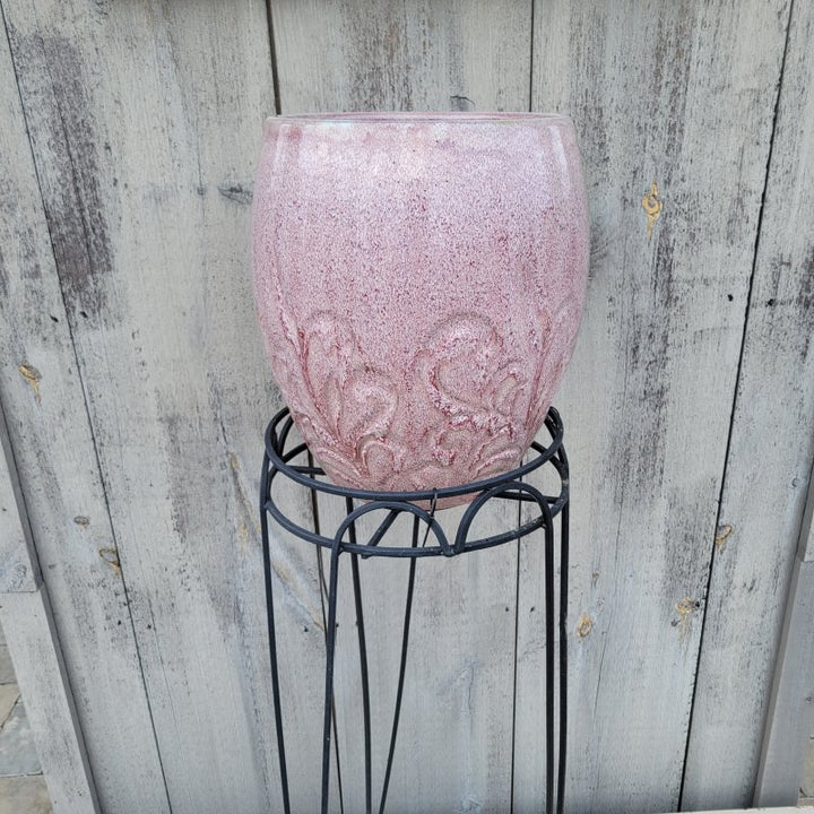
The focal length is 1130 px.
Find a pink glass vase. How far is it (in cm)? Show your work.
Pixel: (418, 286)
Opposite edges: (412, 486), (425, 113)
Size in the image = √((425 - 412)² + (486 - 113)²) = 373 px
Physical size ≈ 28.7 cm
Distance from the camera = focal length · physical size / size in the image = 1130 · 28.7 / 373 = 86.9 cm
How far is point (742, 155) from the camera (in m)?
1.141
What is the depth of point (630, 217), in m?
1.161
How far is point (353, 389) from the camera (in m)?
0.890
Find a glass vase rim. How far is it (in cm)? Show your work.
Pixel: (420, 118)
Opposite edges: (266, 120), (569, 118)
Size in the image = √((569 - 266)² + (120 - 118)²) = 303 px
Physical size ≈ 24.3 cm
Distance from the camera = focal length · physical size / size in the image = 1130 · 24.3 / 303 = 90.6 cm
